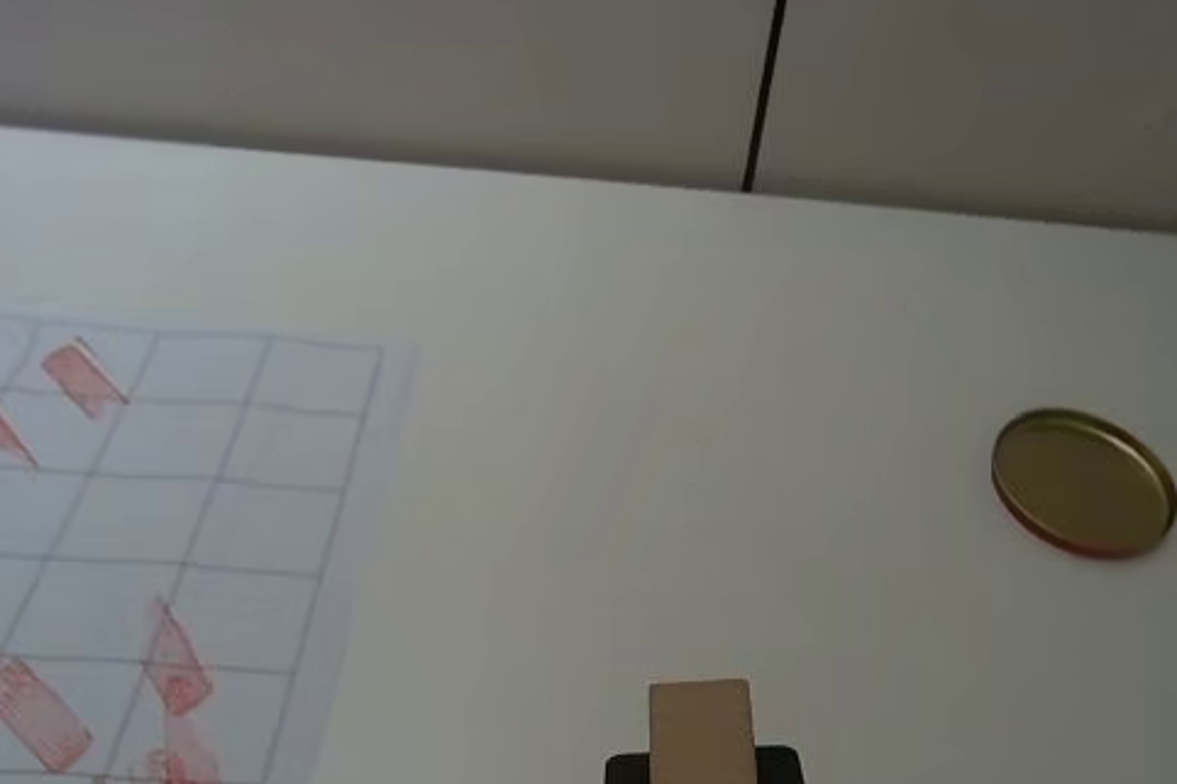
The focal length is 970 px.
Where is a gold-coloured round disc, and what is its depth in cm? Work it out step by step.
Position in the image: (1078, 477)
Opposite edges: (998, 442), (1168, 527)
Size in pixels = sqrt((1168 - 998)^2 + (527 - 442)^2) = 190 px
Physical size: about 6.4 cm
Distance = focal length * physical size / size in pixels = 970 * 6.4 / 190 = 32.7 cm
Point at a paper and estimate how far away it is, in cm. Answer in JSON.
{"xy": [137, 509], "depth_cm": 29.0}
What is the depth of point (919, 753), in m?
0.27
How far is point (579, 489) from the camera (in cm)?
31.5
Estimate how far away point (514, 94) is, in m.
0.41
